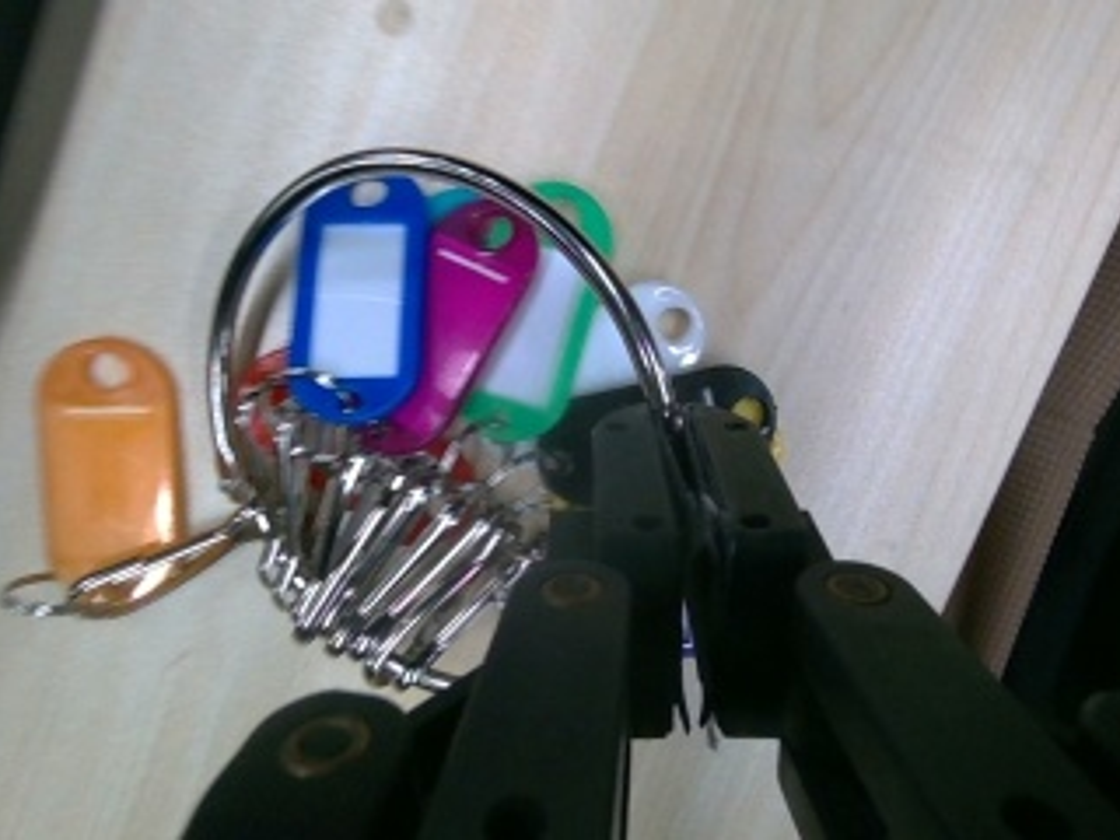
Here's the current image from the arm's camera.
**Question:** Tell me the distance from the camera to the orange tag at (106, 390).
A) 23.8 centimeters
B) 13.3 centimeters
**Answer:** B

